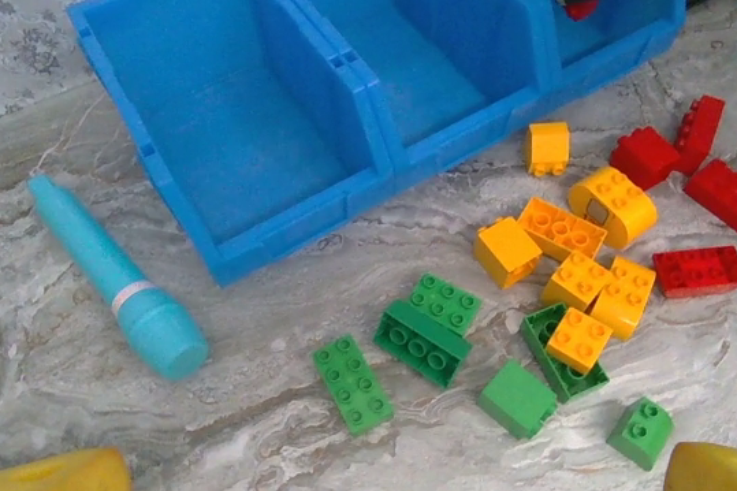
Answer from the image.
Operator: If the image were mirrored left-to-right, which side would the orange-yellow brick at (621, 304) be on relative to the teal tube, left or right?
a. left b. right
Robot: a
Operator: Which way would a fan aimed from the orange lego at (558, 231) at the teal tube push the air, left or right as seen by the camera?
a. left b. right
Robot: a
Operator: If the picture were mirrored top-to-bottom, would the teal tube then sit nearer the top edge than the orange lego at (558, 231)?
a. yes b. no
Robot: a
